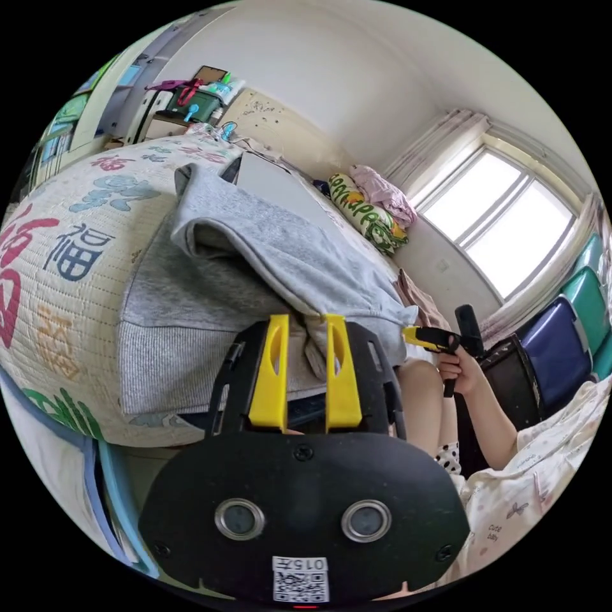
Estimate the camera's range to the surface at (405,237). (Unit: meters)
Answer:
~1.76 meters
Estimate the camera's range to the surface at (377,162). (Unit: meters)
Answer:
~2.08 meters
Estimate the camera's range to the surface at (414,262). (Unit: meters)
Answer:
~1.73 meters
